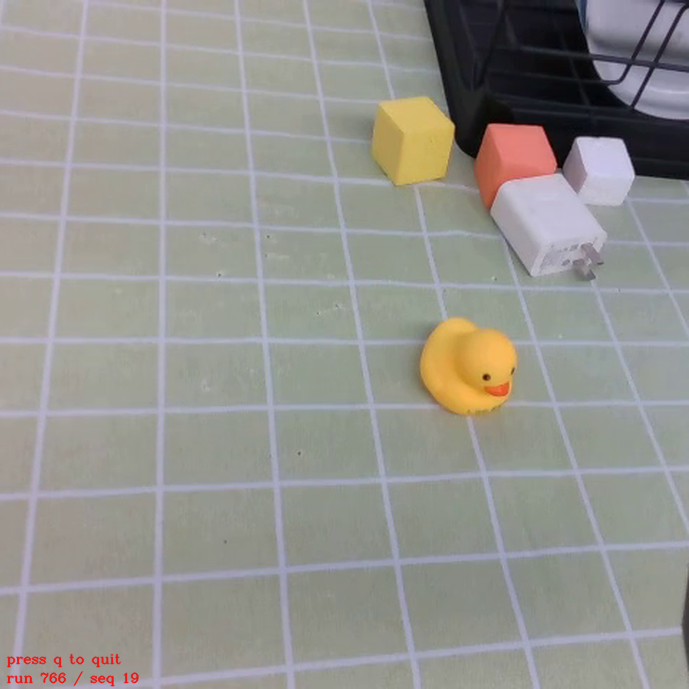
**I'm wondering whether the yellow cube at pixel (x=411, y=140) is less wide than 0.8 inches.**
No.

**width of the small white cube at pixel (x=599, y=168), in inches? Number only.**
1.7

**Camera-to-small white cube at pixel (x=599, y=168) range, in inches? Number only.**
21.1

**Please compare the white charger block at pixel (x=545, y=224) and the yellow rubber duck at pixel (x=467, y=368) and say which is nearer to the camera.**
yellow rubber duck

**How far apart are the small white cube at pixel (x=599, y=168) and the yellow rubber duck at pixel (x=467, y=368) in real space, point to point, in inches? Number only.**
7.9

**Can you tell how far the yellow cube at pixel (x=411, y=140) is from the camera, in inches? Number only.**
19.6

